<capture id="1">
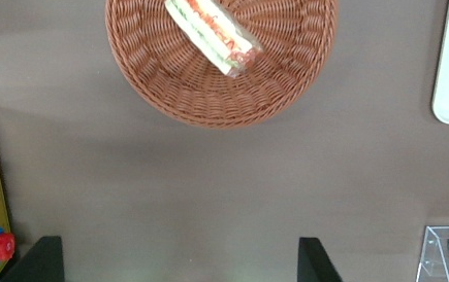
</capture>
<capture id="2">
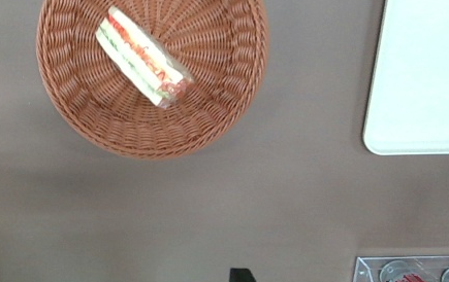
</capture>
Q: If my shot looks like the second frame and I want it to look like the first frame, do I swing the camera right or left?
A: left
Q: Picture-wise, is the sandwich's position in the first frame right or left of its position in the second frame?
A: right
